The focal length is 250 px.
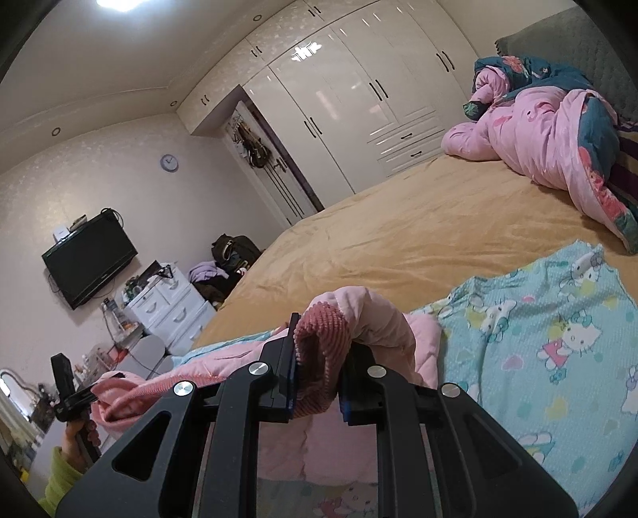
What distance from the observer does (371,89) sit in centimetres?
192.9

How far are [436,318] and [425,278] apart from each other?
17.6 centimetres

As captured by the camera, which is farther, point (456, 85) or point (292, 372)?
point (456, 85)

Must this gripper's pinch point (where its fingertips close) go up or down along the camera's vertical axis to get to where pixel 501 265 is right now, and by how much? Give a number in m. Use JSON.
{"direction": "up", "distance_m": 0.030}

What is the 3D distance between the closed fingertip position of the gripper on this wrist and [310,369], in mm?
42

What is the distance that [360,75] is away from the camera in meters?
1.87

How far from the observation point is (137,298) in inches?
54.15

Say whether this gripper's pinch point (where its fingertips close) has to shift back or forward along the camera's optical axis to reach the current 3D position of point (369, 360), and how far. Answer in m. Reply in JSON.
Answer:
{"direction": "back", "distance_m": 0.043}

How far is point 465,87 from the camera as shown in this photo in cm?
161.7

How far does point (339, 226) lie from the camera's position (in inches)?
50.08

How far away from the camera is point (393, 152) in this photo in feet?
7.37

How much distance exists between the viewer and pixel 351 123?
2192 mm

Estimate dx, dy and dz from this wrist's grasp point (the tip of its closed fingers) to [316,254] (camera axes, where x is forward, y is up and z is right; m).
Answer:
(0.977, 0.070, -0.007)

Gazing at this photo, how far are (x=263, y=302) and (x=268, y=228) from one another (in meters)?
2.65

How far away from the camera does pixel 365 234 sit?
993mm

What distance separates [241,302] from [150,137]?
251.2cm

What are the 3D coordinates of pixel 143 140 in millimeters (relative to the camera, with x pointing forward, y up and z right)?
(2007, 1395, -1997)

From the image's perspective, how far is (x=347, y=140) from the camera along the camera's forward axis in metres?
2.31

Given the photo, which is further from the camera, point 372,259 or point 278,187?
point 278,187

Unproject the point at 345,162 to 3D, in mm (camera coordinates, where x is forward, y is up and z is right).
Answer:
(2446, 1060, 296)

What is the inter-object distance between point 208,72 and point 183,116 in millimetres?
723

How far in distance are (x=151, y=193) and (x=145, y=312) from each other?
132.0 centimetres

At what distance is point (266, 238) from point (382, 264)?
9.280ft

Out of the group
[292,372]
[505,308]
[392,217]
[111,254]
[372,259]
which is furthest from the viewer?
[111,254]

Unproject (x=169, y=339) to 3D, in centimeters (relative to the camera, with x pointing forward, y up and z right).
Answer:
(147.5, -56.0, -107.8)

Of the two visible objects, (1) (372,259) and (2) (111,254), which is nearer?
(1) (372,259)

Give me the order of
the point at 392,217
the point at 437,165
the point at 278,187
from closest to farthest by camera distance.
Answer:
1. the point at 392,217
2. the point at 437,165
3. the point at 278,187
